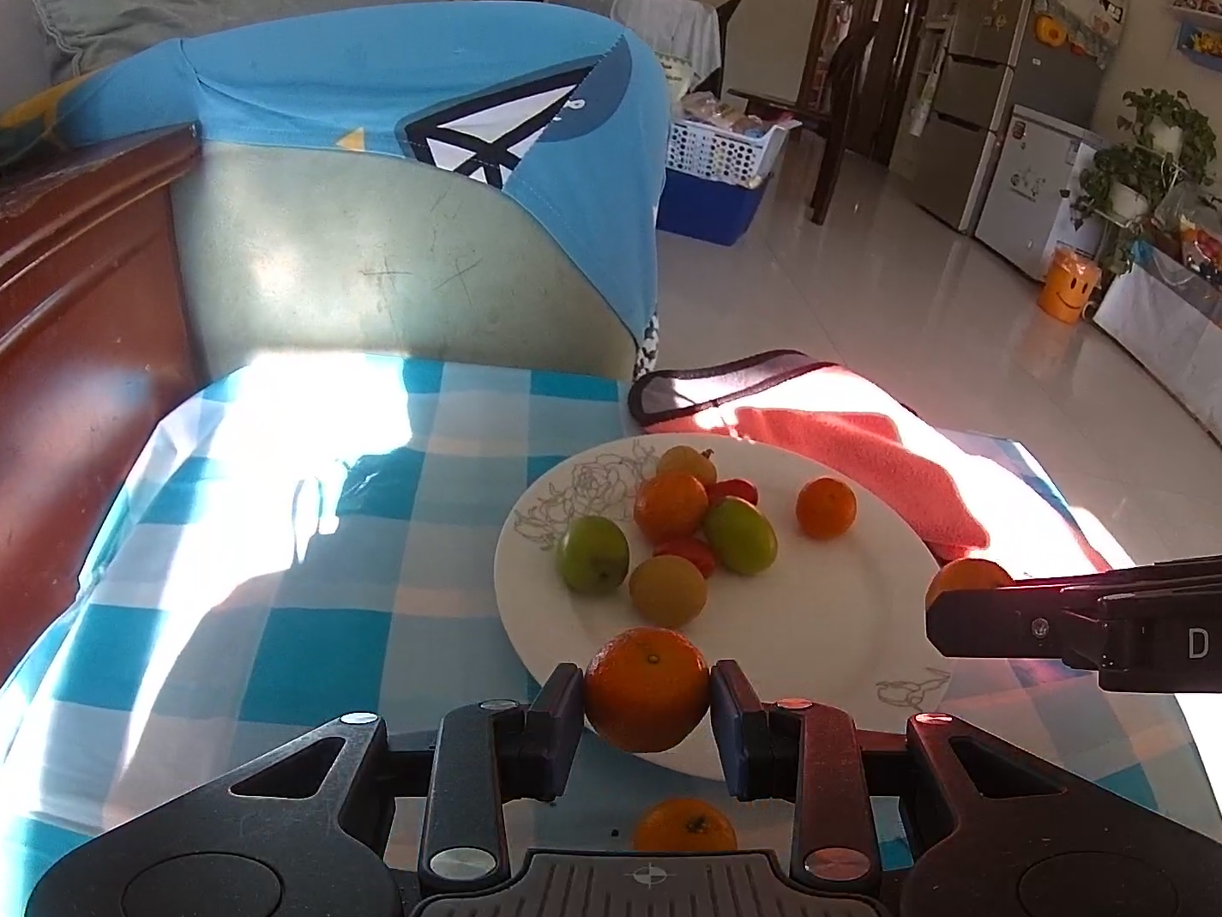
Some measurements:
Give your best guess for how wide the green fruit near column 591, row 552 is.
a) 0.064m
b) 0.141m
c) 0.030m
Answer: c
How far apart are the orange near column 648, row 683 and the white plate near column 829, row 625 in real space, point to point?
a) 0.449m
b) 0.155m
c) 0.091m
d) 0.264m
Answer: b
What's the distance to the green fruit near column 591, row 552 from the camera position?
a) 0.498m
b) 0.253m
c) 0.980m
Answer: b
Which sits closer to the camera, the blue cover near column 544, row 102 or the orange near column 648, row 683, in this frame?
a) the orange
b) the blue cover
Answer: a
